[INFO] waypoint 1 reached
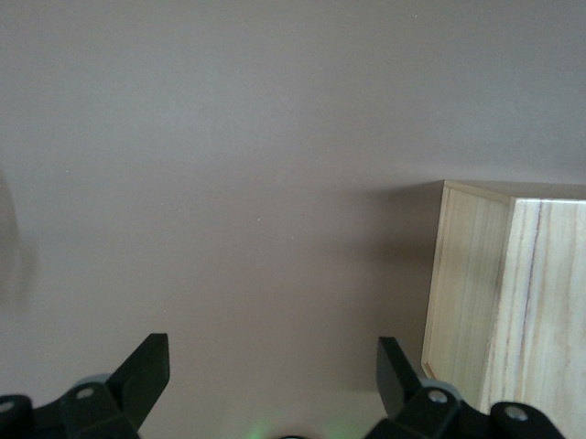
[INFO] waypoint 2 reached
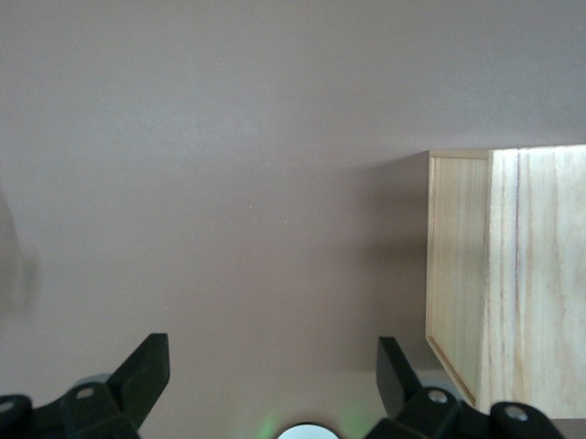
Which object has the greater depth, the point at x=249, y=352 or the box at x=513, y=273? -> point at x=249, y=352
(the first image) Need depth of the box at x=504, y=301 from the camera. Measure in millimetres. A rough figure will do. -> 406
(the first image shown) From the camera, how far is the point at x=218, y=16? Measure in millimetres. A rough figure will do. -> 550
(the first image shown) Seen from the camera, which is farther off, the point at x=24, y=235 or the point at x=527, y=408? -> point at x=24, y=235
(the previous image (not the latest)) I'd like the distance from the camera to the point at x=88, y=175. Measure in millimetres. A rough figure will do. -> 609
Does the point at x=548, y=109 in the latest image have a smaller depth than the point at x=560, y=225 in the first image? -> No
